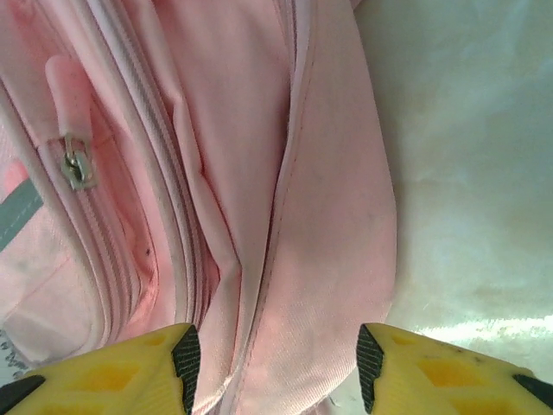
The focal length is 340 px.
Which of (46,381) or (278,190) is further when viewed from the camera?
(278,190)

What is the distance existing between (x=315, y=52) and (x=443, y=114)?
0.05m

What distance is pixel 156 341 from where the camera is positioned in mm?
79

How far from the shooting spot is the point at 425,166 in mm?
128

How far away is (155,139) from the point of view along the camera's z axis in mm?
105

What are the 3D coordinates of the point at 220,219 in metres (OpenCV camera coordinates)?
(-0.018, 0.003, 0.109)

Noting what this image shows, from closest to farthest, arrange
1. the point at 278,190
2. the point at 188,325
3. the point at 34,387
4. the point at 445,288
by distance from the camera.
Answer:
the point at 34,387 → the point at 188,325 → the point at 278,190 → the point at 445,288

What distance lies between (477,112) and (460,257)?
5.3 cm

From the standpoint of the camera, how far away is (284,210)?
112mm

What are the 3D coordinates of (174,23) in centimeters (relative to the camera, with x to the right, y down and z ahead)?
(-3.2, -5.8, 10.5)

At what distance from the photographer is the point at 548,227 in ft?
0.35

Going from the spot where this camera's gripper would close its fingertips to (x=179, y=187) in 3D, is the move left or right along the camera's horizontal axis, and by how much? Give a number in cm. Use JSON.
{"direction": "left", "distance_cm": 3.2}

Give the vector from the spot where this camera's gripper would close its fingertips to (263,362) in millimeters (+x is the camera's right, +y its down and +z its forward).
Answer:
(-5, 20, 30)

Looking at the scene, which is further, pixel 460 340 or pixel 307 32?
pixel 460 340

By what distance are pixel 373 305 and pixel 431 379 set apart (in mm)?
70

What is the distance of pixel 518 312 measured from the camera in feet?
0.40

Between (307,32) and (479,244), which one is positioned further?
(479,244)

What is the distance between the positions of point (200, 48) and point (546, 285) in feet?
0.45

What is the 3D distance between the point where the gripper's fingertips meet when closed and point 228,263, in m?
0.03

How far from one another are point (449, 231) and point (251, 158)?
8.1cm

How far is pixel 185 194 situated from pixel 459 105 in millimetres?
97

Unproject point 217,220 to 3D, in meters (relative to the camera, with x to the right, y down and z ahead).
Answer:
(-0.019, 0.003, 0.109)

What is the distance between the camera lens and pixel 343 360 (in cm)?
13.6

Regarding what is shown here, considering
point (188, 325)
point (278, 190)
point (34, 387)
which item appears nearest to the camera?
point (34, 387)

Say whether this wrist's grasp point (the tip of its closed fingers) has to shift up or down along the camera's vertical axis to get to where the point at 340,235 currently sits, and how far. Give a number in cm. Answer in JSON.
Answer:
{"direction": "up", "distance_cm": 2.7}

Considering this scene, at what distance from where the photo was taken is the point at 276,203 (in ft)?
0.36

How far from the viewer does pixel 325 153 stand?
0.11 m
